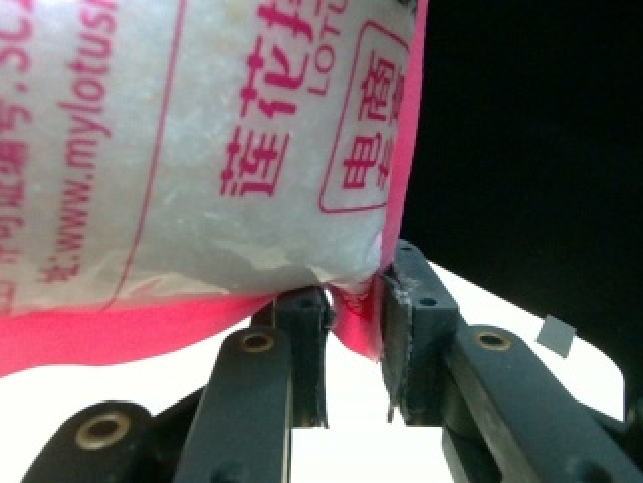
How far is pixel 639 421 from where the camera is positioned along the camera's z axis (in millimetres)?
59

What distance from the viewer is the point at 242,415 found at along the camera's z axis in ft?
0.181

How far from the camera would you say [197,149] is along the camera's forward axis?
58 mm

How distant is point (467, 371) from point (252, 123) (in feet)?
0.161

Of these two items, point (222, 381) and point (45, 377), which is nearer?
point (222, 381)

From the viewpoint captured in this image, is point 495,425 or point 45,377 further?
point 45,377

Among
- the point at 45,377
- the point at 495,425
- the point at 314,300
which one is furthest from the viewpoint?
the point at 45,377

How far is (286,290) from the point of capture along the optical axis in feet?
0.272

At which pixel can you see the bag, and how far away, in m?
(135,151), 0.054 m

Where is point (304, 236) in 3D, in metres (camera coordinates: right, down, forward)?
(-0.003, -0.001, 0.076)

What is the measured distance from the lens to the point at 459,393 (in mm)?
73

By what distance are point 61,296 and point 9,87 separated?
1.21 inches

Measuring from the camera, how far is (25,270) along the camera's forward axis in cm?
5.8

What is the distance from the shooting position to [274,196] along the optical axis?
0.224 ft

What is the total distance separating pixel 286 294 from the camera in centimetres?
8.3

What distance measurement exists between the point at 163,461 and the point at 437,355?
4.7cm

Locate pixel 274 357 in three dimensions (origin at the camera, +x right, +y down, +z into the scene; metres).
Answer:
(-0.007, 0.018, 0.067)

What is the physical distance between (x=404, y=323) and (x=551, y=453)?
0.105 ft
